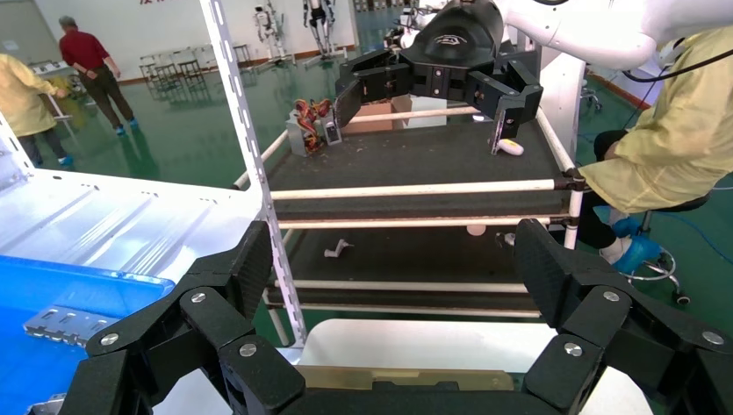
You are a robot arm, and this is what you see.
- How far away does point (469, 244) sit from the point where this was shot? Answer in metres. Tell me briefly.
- 1.44 m, roughly.
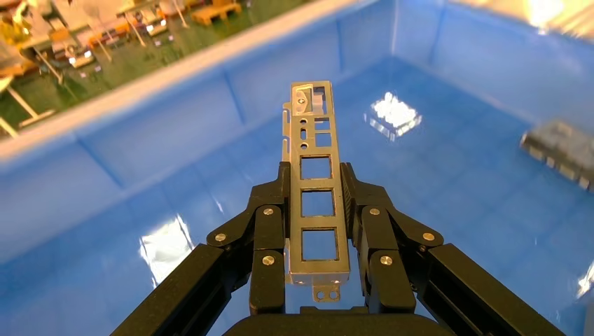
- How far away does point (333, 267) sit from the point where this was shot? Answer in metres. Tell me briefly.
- 0.13 m, roughly.
